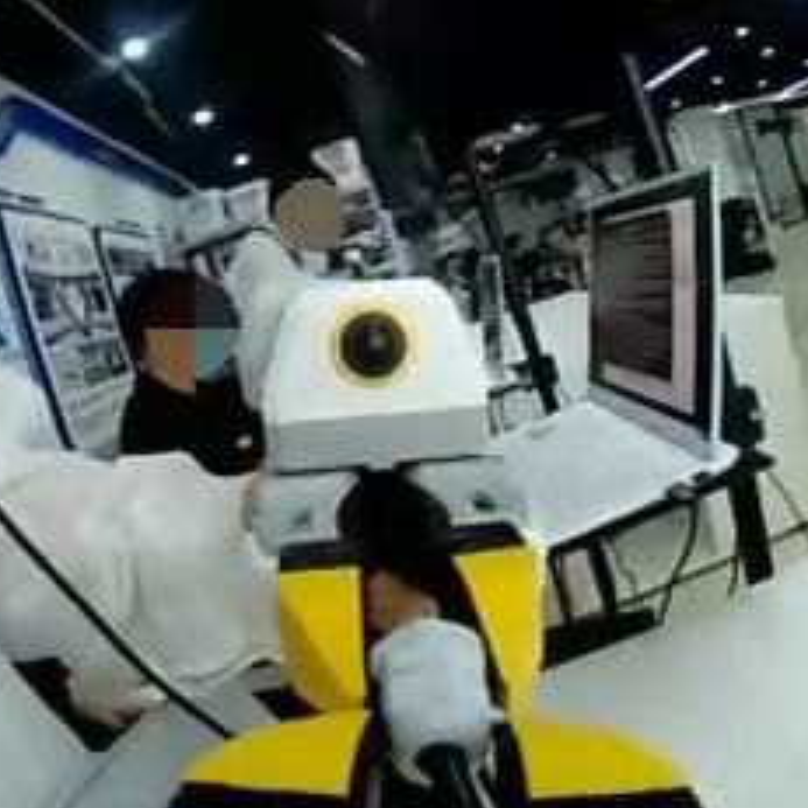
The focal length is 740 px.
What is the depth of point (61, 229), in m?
2.780
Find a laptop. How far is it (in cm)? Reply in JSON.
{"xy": [599, 459], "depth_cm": 70.3}
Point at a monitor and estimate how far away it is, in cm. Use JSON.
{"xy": [652, 239], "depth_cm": 68.5}
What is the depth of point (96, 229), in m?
3.111
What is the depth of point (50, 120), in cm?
295.0
